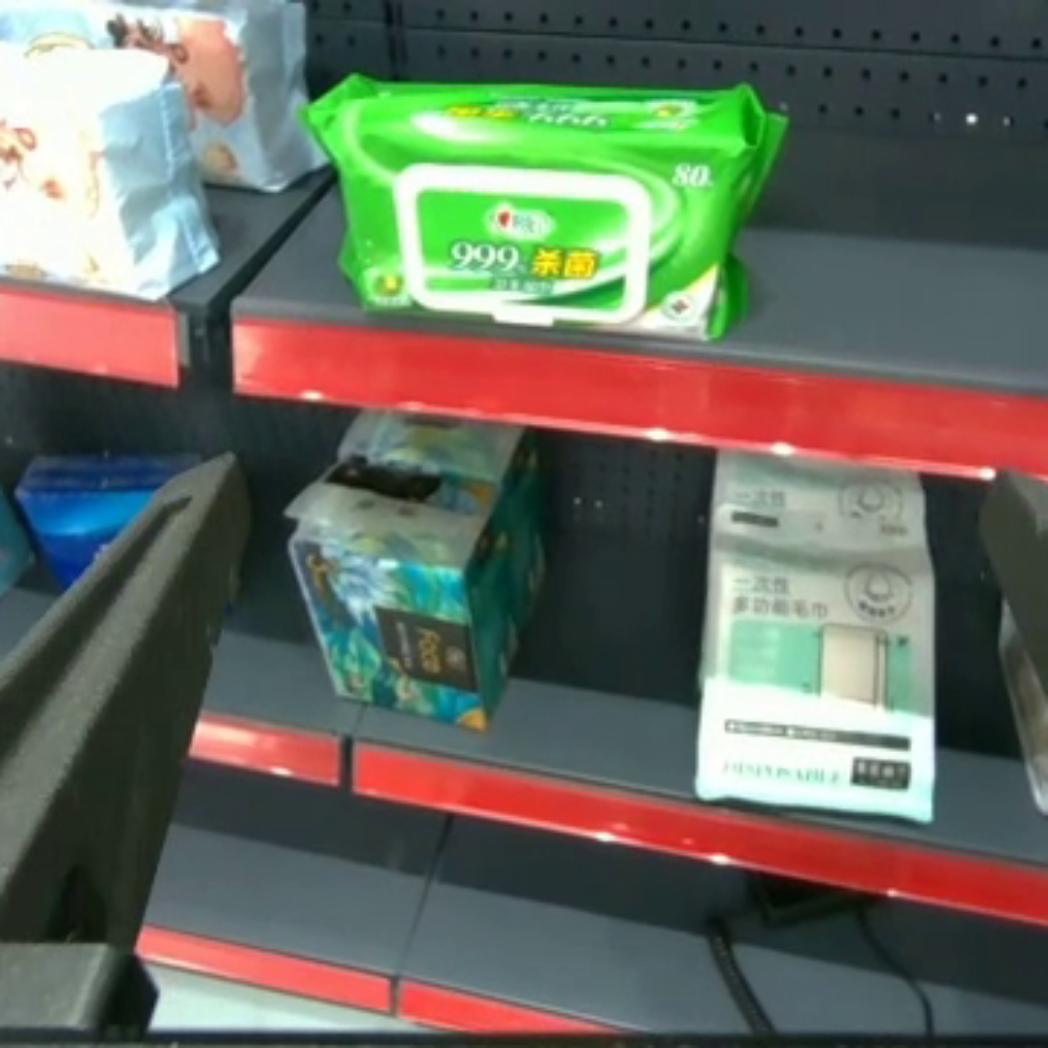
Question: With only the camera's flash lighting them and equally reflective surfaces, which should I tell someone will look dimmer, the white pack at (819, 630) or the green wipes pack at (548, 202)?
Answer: the white pack

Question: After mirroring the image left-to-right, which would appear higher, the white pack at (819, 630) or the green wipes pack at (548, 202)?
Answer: the green wipes pack

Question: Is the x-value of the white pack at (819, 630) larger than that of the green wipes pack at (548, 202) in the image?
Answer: yes

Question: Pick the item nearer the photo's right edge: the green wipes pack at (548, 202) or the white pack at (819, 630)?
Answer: the white pack

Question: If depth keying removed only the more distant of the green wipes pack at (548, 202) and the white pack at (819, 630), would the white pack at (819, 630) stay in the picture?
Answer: no

